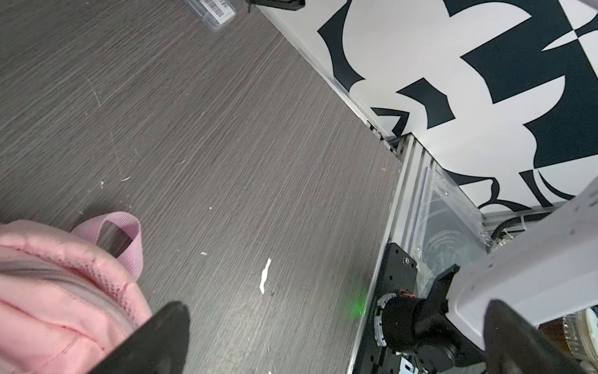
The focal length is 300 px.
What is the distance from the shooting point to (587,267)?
0.637 ft

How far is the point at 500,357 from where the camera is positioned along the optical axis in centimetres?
8.6

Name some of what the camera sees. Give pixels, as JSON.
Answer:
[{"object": "clear plastic case", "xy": [211, 7]}]

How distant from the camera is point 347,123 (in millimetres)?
480

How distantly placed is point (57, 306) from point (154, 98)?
0.193 meters

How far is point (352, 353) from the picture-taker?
1.328 feet

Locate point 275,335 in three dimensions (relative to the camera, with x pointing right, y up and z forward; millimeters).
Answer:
(-23, -146, 354)

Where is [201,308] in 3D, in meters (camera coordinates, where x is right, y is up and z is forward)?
(-0.090, -0.105, 0.318)

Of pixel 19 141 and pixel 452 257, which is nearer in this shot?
pixel 19 141

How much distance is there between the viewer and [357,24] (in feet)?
1.449

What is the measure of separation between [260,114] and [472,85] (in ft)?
1.074

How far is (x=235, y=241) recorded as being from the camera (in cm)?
34.8

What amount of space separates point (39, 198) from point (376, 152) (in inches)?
16.45

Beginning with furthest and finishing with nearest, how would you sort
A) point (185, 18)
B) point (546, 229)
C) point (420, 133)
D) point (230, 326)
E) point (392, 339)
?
point (420, 133)
point (392, 339)
point (185, 18)
point (230, 326)
point (546, 229)

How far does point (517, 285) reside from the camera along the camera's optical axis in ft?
0.796

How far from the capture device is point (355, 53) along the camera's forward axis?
1.585 ft

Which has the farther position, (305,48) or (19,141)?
(305,48)

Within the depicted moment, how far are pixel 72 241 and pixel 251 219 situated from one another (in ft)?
0.546
